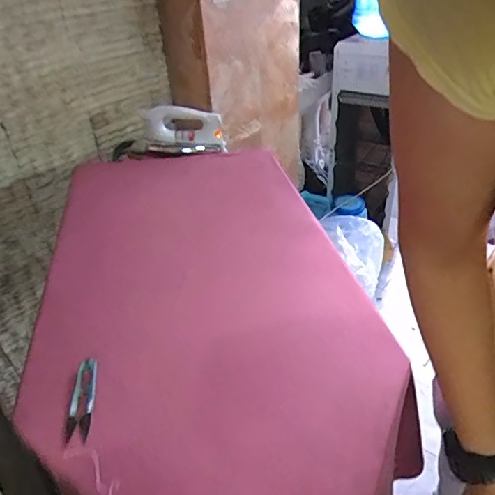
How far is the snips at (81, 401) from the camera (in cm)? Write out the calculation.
Endpoints: (86, 359), (68, 442)
Actual size ≈ 9.4 cm
Size in pixels = √((86 − 68)² + (442 − 359)²) = 85 px
Focal length ≈ 430 px
Depth = focal length × actual size ÷ size in pixels = 430 × 9.4 ÷ 85 = 47.6 cm
